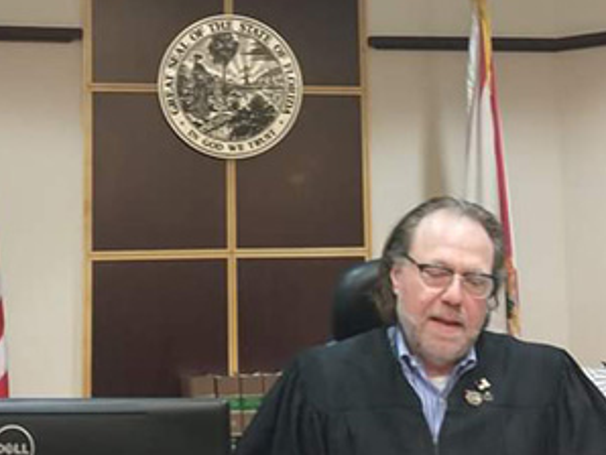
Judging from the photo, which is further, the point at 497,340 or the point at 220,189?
the point at 220,189

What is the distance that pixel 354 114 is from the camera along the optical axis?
3623mm

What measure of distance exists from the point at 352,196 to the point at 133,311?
95 centimetres

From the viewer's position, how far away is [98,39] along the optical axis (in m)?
3.43

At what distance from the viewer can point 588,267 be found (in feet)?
12.1

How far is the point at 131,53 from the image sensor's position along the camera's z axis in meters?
3.46

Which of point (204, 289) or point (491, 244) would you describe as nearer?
point (491, 244)

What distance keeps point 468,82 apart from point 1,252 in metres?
1.86

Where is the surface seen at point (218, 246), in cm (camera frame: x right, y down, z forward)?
(-32, 7, 347)

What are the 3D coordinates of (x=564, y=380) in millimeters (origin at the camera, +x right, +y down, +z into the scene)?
(526, 311, 1893)

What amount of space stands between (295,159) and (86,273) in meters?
0.90

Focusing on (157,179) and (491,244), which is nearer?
(491,244)

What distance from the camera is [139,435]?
40.0 inches

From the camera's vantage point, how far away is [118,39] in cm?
345

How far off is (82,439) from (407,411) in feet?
2.99

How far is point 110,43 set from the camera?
3.44 metres

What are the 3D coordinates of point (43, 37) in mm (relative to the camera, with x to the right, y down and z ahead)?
(-960, -703, 3392)

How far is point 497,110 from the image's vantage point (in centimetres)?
352

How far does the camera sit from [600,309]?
3.65 m

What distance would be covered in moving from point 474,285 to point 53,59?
2175mm

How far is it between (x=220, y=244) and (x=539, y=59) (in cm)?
150
